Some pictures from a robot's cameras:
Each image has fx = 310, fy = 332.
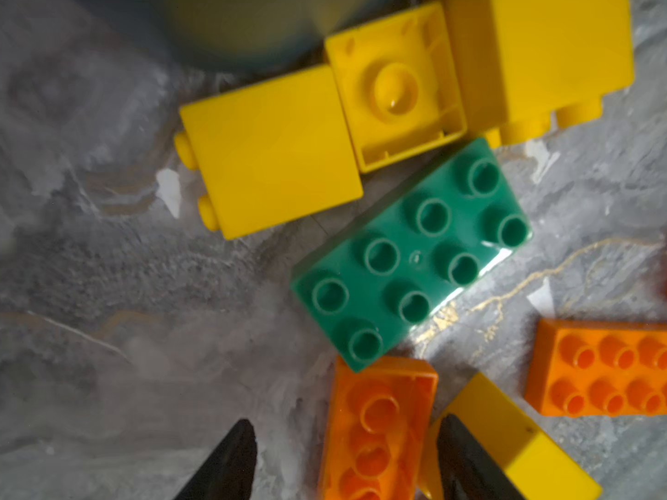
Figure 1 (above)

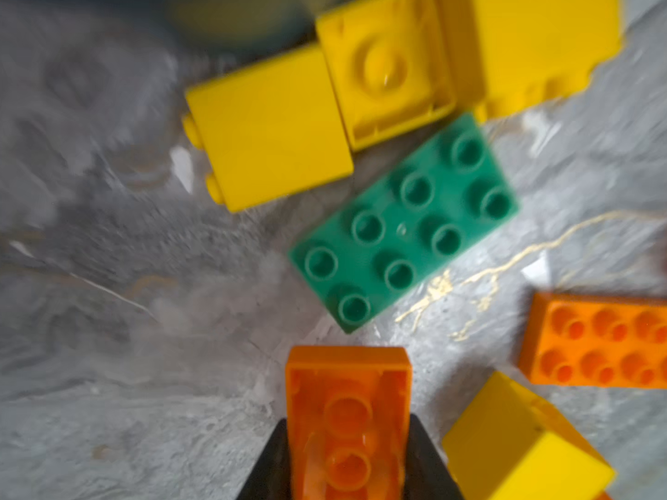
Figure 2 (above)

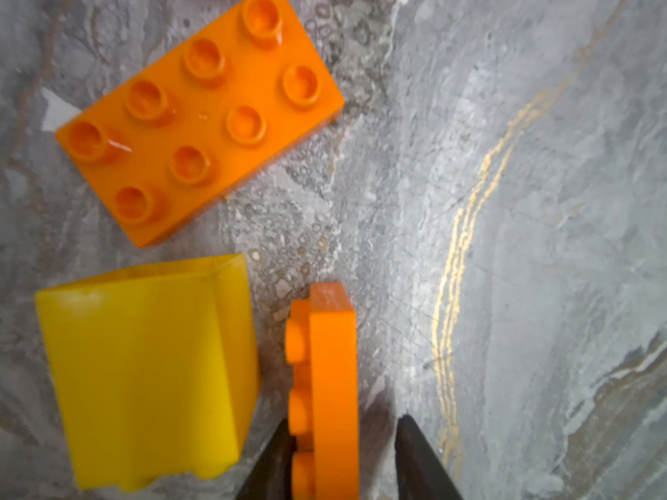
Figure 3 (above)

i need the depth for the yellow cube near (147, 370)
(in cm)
6.3cm
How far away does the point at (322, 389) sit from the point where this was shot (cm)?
6.4cm
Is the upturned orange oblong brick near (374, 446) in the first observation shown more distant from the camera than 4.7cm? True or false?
True
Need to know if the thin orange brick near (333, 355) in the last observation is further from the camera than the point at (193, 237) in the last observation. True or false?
False
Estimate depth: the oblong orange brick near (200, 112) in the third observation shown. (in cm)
7.8cm
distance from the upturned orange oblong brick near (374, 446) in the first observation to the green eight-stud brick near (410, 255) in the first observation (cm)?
6.1cm
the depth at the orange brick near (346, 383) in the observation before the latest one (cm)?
7.6cm
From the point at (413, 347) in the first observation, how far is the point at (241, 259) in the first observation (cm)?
6.6cm
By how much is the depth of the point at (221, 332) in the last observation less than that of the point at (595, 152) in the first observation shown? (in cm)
3.9cm
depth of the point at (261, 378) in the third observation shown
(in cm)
9.6cm
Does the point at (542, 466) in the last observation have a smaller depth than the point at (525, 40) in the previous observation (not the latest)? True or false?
False
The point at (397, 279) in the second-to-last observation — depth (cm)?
9.1cm
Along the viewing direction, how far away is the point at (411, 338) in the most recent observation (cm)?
9.7cm
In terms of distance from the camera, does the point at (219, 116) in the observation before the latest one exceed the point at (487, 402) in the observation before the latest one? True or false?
False
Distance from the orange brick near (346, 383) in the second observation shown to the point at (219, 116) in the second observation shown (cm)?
7.4cm
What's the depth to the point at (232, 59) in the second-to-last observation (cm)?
9.7cm
